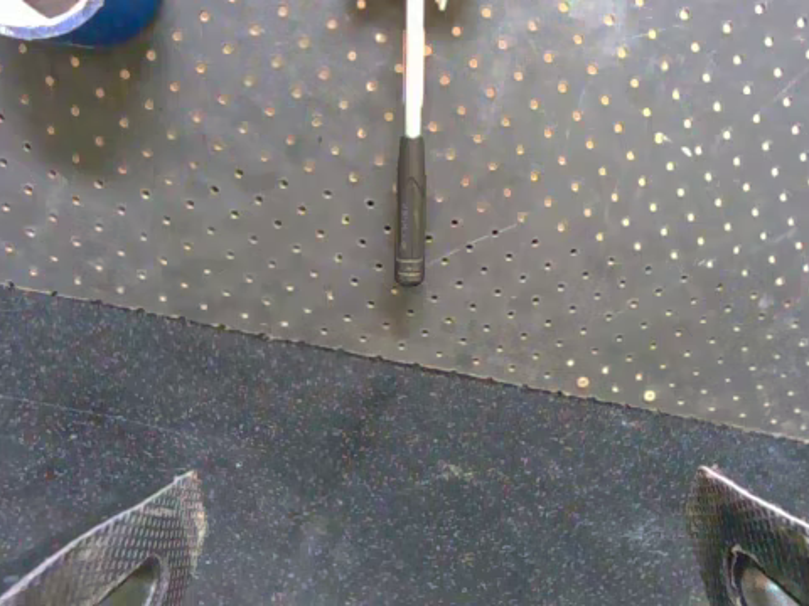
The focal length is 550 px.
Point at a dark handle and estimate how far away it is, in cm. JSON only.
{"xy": [410, 152], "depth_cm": 30.7}
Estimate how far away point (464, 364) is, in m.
0.376
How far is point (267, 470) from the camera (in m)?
0.276
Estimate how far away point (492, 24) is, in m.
0.286
